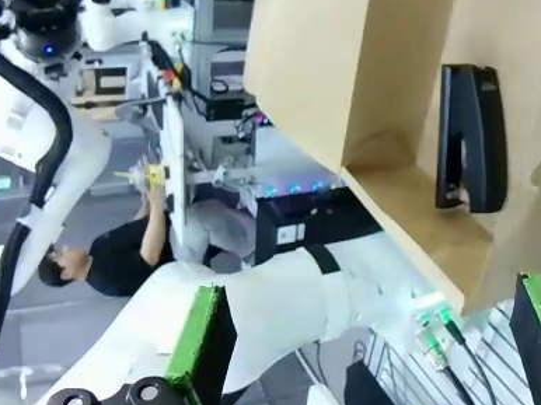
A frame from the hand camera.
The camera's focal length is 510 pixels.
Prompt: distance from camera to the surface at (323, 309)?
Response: 56.0 cm

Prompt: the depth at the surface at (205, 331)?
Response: 12.6 cm

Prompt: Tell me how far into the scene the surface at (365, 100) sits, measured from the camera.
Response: 41.1 cm

